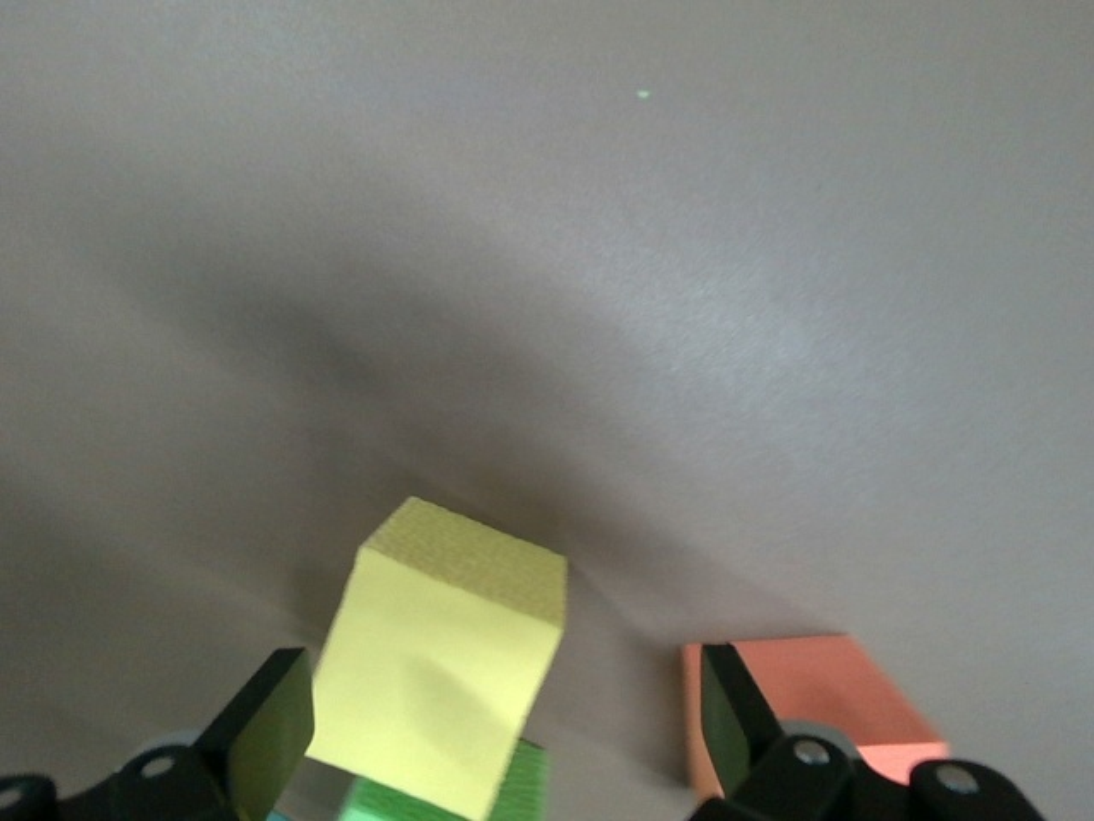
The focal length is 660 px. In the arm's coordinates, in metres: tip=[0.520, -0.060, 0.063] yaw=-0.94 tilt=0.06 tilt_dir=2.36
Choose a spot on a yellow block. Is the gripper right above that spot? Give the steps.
Yellow block: at (447, 676)
Spot straight below the gripper: (508, 651)
Error right in the picture ≈ -0.016 m
Error up in the picture ≈ -0.006 m
Picture right, in the arm's axes = (cos(yaw), sin(yaw)) = (cos(-0.94), sin(-0.94)) = (0.590, -0.808)
Picture up, in the arm's axes = (-sin(yaw), cos(yaw)) = (0.808, 0.590)
Move = error right × picture right + error up × picture up = -0.016 × (0.590, -0.808) + (-0.006) × (0.808, 0.590) = (-0.014, 0.009) m
New position = tip + move = (0.520, -0.060) + (-0.014, 0.009) = (0.506, -0.051) m
Length of the move = √((-0.014)² + 0.009²) = 0.017 m
Lined up (within 0.02 m)? 0.017 < 0.02, so yes
